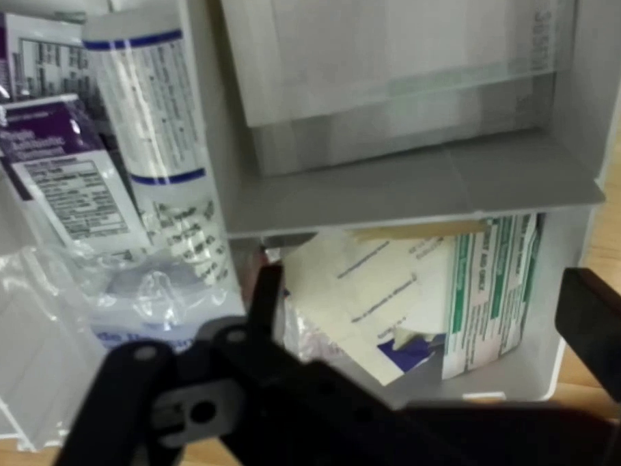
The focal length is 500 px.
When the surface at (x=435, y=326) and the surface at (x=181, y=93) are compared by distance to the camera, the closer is the surface at (x=181, y=93).
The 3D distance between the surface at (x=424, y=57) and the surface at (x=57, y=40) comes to 4 inches.
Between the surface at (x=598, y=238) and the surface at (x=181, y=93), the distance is 7 inches.
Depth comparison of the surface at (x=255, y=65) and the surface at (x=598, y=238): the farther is the surface at (x=598, y=238).
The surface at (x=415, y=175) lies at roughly 6 inches from the camera.
